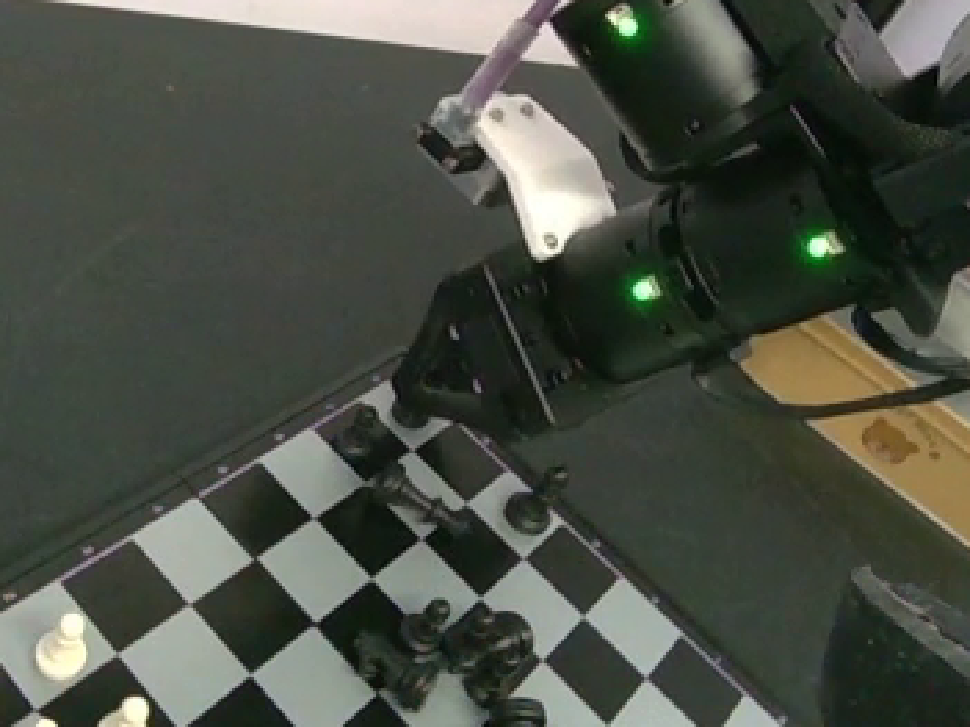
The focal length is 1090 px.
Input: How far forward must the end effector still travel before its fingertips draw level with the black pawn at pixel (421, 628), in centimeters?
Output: about 22.0 cm
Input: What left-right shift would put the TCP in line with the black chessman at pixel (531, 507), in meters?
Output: 0.080 m right
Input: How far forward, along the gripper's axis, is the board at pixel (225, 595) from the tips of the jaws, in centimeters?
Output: about 21.7 cm
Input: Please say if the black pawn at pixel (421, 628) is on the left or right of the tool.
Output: right
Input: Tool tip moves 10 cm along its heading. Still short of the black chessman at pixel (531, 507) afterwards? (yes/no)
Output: yes
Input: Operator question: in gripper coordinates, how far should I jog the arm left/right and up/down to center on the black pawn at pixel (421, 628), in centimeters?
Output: 3.0 cm right, then 21.1 cm down
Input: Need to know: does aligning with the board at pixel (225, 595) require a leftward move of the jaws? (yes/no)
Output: yes
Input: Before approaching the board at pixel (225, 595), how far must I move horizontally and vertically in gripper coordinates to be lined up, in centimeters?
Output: 3.9 cm left, then 19.4 cm down
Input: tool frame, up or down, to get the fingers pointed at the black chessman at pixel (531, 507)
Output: down
